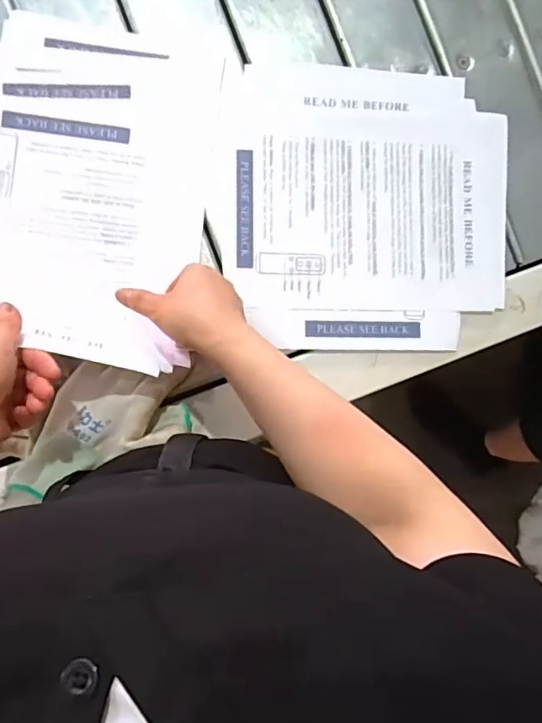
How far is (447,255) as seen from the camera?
560mm

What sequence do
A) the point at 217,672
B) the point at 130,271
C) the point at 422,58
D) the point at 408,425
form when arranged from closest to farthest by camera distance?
the point at 217,672 < the point at 130,271 < the point at 422,58 < the point at 408,425

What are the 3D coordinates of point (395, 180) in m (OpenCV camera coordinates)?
(0.132, -0.190, 0.563)

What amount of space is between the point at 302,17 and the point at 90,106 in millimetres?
240

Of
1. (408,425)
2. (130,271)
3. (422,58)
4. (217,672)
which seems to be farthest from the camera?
(408,425)

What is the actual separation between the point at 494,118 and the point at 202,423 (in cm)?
44.9

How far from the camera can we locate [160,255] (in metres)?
0.527

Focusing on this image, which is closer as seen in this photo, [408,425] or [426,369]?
[426,369]

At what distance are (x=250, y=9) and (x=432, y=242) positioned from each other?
1.007 feet

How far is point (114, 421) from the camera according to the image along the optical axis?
1.555ft

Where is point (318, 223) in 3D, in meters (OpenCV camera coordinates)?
(0.049, -0.142, 0.550)

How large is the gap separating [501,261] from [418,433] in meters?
0.730

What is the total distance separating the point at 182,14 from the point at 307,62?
0.136 meters

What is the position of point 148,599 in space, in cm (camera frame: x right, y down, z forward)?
(-4.0, 7.7, 17.0)

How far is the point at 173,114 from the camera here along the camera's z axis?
1.777 feet

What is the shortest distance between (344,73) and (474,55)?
148mm

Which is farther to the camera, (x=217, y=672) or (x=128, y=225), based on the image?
(x=128, y=225)

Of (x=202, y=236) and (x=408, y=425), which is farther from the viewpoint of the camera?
(x=408, y=425)

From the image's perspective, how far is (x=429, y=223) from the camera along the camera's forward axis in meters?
0.564

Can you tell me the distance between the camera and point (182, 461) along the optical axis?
1.314 ft

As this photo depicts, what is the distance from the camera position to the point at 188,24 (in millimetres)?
553

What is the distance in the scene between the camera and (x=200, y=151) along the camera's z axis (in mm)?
541

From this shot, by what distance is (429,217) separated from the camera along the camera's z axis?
564mm
